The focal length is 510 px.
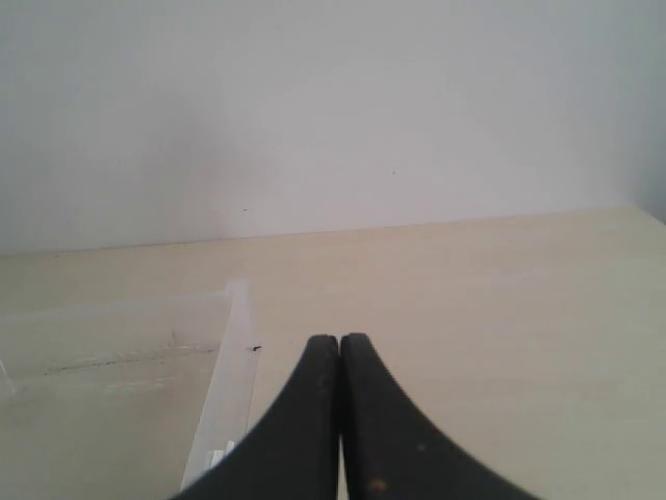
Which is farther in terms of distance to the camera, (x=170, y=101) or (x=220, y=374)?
(x=170, y=101)

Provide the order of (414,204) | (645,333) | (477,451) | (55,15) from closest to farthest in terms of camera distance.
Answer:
(477,451)
(645,333)
(55,15)
(414,204)

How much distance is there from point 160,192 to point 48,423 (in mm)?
328

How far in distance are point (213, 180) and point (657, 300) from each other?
50.7 cm

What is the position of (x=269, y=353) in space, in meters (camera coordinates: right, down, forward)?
(-0.056, 0.113, 0.469)

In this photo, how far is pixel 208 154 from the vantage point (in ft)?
2.114

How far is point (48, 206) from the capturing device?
2.246ft

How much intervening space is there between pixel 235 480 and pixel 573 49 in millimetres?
628

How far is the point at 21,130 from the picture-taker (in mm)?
630

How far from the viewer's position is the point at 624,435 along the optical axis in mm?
349

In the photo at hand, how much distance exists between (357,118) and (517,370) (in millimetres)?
340

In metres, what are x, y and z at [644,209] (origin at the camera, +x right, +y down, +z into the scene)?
(0.412, -0.026, 0.679)

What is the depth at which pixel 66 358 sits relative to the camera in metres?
0.481

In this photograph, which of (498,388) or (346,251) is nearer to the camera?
(498,388)

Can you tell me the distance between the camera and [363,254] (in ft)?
2.071

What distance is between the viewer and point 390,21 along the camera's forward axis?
0.561m

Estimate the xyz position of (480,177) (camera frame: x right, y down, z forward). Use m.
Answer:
(0.191, -0.067, 0.657)

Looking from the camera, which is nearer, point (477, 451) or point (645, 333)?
point (477, 451)

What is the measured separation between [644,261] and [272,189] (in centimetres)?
43.6

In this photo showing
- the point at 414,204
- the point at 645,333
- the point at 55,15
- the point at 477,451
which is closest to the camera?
the point at 477,451

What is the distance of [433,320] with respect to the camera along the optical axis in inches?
19.24

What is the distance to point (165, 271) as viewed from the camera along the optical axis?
2.108ft

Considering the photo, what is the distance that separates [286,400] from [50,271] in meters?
0.686
